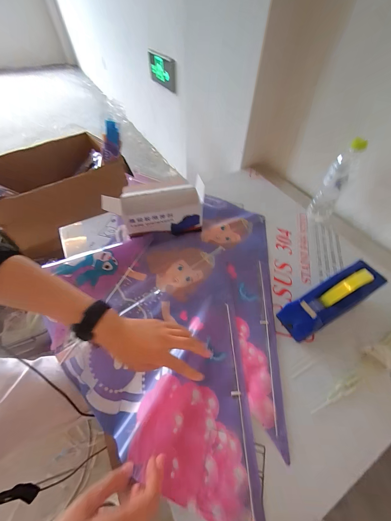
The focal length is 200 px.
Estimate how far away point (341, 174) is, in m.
0.52
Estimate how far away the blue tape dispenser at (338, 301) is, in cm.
40.8
